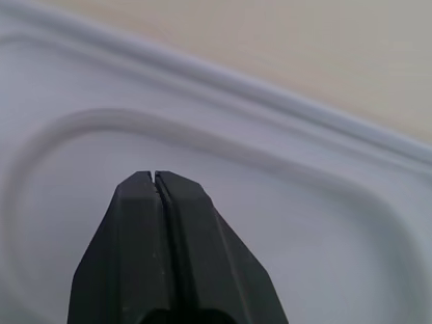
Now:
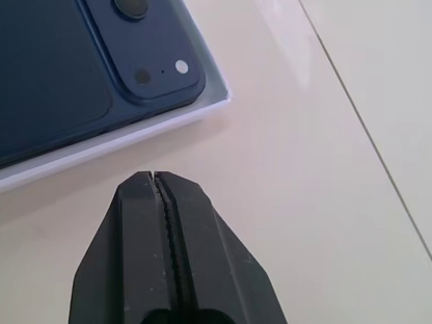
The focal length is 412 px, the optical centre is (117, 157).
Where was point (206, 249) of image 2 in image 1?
on the gripper
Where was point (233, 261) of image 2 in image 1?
on the gripper
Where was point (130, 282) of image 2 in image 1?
on the gripper
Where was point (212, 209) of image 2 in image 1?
on the gripper
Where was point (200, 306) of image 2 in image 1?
on the gripper
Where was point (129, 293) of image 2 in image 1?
on the gripper
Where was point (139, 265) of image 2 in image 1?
on the gripper
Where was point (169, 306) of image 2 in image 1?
on the gripper
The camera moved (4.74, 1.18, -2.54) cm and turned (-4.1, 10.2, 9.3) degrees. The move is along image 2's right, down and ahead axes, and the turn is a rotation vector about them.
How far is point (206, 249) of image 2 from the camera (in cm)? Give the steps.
In image 1: it moves with the camera, so can't triangulate
Depth ≈ 6.8 cm
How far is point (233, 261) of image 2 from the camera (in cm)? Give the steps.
In image 1: it moves with the camera, so can't triangulate
Depth ≈ 6.7 cm
